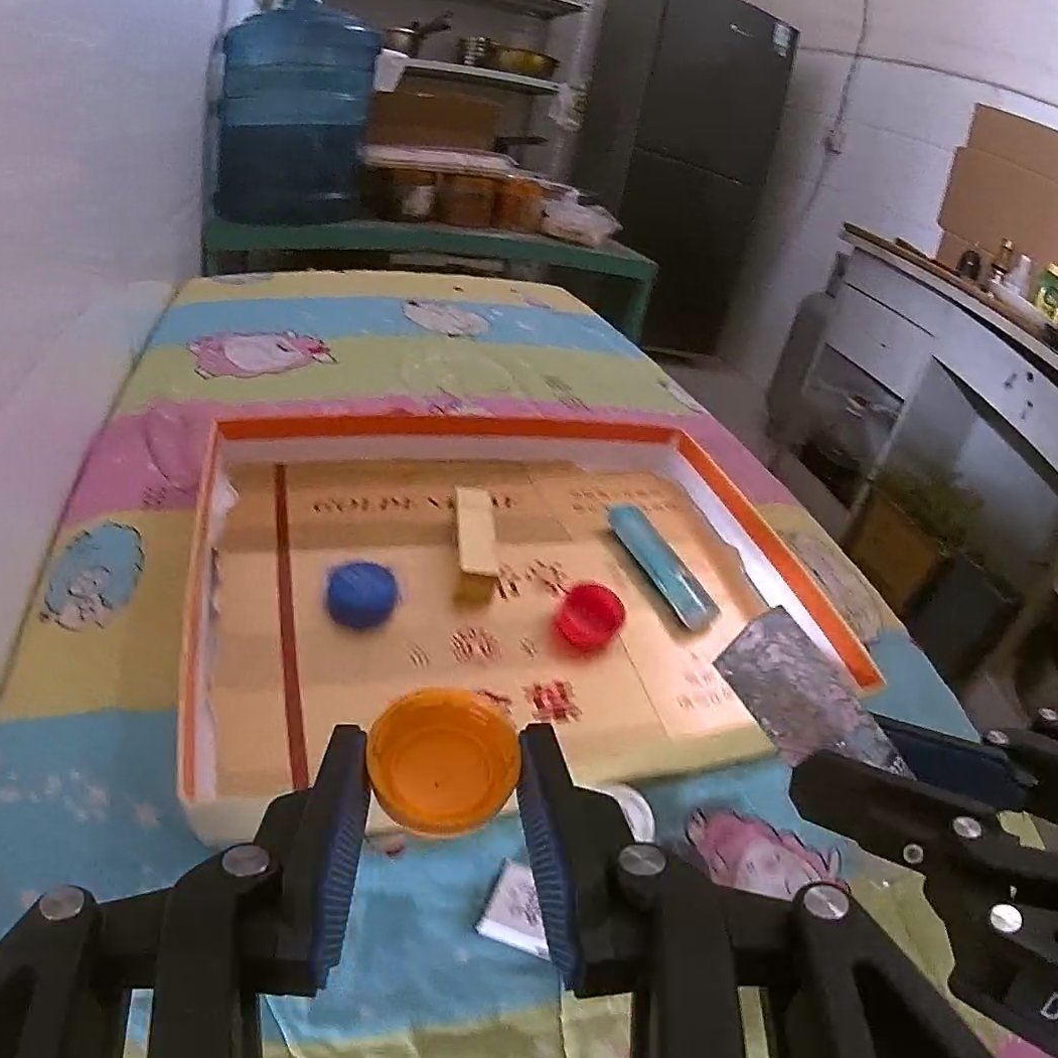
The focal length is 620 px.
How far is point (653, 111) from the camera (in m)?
1.49
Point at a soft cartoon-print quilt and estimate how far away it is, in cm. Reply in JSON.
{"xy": [70, 766], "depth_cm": 19.3}
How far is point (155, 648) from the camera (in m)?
0.24
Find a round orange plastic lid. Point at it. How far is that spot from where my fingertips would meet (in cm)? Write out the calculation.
Where the fingertips would meet: pixel (443, 742), depth ~ 13.1 cm
Round orange plastic lid: pixel (444, 774), depth ~ 12.1 cm
Ahead = object depth - fingertip depth = 12.1 - 13.1 = -1.0 cm
Right of the fingertips ~ 0.0 cm
Down from the fingertips ~ 0.4 cm
Distance = sqrt(ahead**2 + right**2 + down**2) = sqrt((-1.0)**2 + 0.0**2 + 0.4**2) = 1.1 cm
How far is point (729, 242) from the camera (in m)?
1.86
